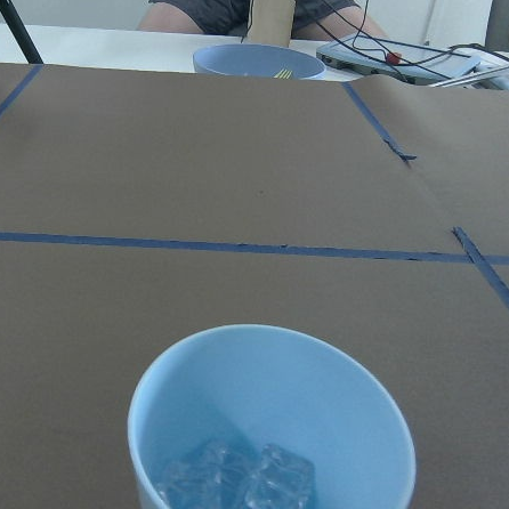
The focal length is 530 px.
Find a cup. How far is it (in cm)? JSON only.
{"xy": [255, 384], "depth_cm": 18.6}
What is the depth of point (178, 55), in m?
1.142
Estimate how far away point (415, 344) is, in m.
0.294
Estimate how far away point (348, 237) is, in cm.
38.1
